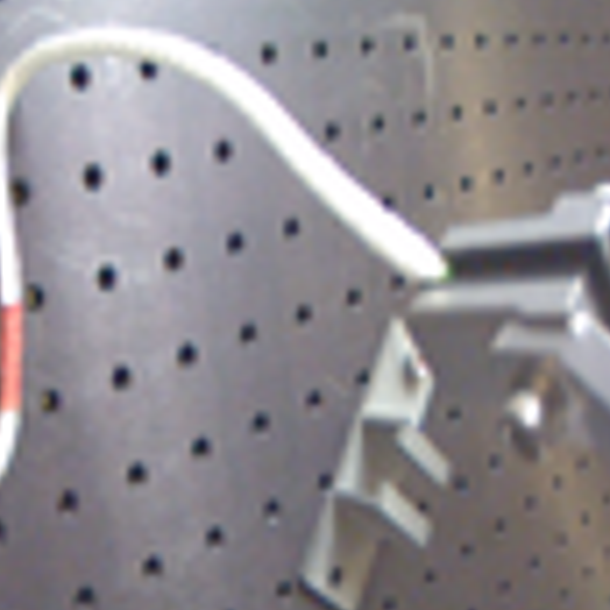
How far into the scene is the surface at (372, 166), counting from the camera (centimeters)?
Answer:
~30.5 cm
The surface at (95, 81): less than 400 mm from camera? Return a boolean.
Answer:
True
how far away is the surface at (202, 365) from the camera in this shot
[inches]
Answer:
~10.1 in
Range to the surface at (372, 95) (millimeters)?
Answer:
~305 mm
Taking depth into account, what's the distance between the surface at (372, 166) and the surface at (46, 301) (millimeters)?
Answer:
~142 mm
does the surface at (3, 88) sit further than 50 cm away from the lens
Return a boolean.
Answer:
False
